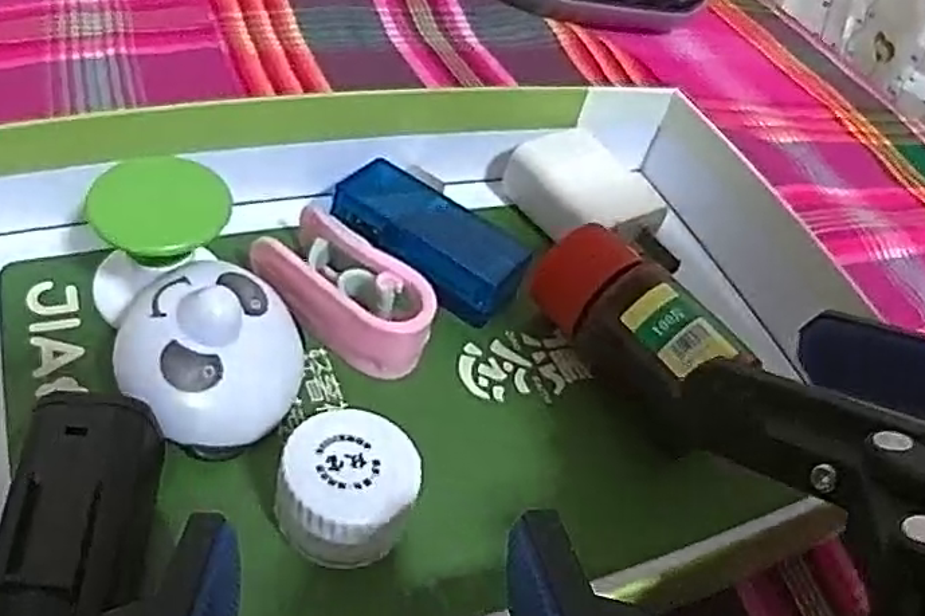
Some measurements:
In a photo editor, should I drag the brown red-capped bottle at pixel column 619, row 306 right or left to bring it horizontally closer to the black block at pixel column 66, row 540? Left.
If you cut the picture in two and binned the half without the green disc at pixel column 157, row 207, which half, left or right, did you bin? Right.
Which of the white panda gadget at pixel column 207, row 356 or the black block at pixel column 66, row 540 has the larger y coordinate if y increases downward in the image? The black block.
To protect a centred gripper from the brown red-capped bottle at pixel column 619, row 306, on which side should a bumper pad go, right or left? Right.
Taking x as the pixel column, increasing rightward, which object would argmin over x return: the white panda gadget at pixel column 207, row 356 or the pink clip at pixel column 349, row 291? The white panda gadget.
If you rotated the image a half turn, which side of the black block at pixel column 66, row 540 would the pink clip at pixel column 349, row 291 be on, left or right? Left.
